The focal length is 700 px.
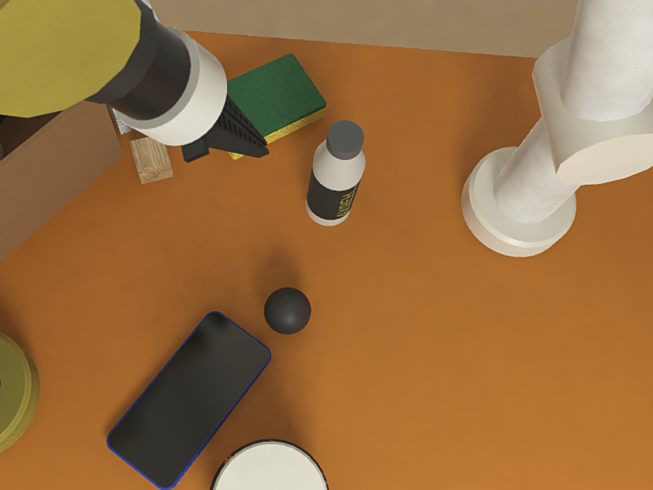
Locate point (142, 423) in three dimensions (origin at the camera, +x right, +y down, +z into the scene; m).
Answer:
(-0.157, 0.152, 0.601)

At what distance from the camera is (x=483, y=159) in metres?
0.698

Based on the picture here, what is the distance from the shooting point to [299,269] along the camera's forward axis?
2.208 ft

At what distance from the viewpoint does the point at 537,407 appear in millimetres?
650

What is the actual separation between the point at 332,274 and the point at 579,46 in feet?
1.041

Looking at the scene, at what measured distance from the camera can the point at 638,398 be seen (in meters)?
0.663

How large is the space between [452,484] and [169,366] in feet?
0.886

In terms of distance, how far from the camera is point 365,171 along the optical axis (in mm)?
717

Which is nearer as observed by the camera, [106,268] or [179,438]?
[179,438]

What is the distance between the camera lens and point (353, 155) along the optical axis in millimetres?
574

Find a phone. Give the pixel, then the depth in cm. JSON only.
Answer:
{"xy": [188, 400], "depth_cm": 61.2}

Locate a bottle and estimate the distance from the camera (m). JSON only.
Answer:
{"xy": [335, 174], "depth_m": 0.594}

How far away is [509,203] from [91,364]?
1.337 ft

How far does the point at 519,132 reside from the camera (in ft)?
2.469

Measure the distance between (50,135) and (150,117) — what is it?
0.659 ft

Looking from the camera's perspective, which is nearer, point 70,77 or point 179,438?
point 70,77

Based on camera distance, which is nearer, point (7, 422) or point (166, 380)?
point (7, 422)

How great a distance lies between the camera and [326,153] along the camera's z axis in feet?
1.927

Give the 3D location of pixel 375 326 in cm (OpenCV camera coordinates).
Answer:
(4.6, 7.6, 66.1)

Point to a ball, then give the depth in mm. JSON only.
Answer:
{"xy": [287, 310], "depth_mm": 614}

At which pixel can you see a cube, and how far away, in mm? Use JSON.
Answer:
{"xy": [151, 159], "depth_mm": 663}
